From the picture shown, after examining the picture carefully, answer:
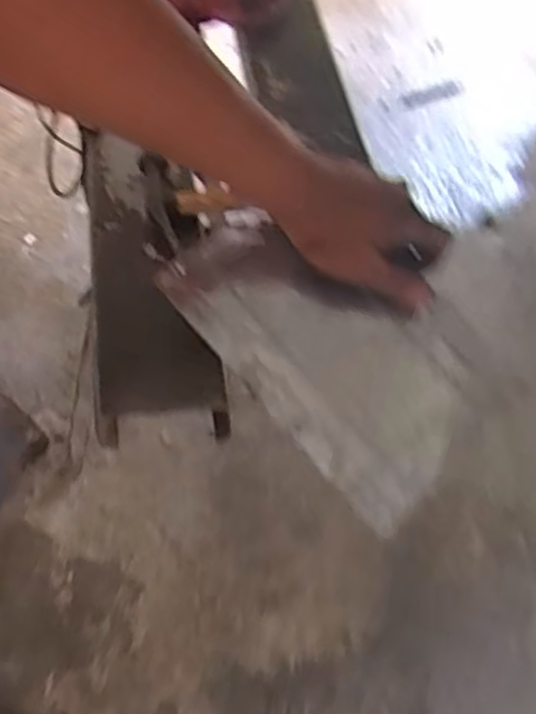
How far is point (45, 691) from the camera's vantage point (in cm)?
86.6

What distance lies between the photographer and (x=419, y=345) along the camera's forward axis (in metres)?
0.539

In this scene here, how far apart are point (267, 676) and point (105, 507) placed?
32.6cm

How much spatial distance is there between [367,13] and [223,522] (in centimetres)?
139.6

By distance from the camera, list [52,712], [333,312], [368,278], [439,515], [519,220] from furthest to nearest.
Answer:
[519,220] → [439,515] → [52,712] → [333,312] → [368,278]

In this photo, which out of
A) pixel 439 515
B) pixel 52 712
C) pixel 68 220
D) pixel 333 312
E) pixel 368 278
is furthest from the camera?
pixel 68 220

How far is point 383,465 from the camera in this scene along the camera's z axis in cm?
51.5

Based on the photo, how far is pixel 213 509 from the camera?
1.003 metres

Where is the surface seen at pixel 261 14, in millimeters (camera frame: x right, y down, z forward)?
(-7, -384, 800)

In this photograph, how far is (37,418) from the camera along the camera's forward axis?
1068mm

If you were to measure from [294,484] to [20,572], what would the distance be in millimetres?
396

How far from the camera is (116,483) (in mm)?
1019

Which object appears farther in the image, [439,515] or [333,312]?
[439,515]

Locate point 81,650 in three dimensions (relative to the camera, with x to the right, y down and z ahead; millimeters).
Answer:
(-240, 379, 891)

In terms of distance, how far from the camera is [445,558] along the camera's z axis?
0.952 meters

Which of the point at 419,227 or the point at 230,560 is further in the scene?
the point at 230,560

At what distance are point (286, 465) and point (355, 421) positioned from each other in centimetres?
52.2

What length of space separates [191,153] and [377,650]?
2.317 feet

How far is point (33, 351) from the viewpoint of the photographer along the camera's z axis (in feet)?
3.748

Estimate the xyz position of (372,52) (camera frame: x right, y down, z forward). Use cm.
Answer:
(24.8, -71.4, 166.7)

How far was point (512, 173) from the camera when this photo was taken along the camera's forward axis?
151.6cm

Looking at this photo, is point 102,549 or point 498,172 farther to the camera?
point 498,172

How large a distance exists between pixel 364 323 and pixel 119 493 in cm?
58.4
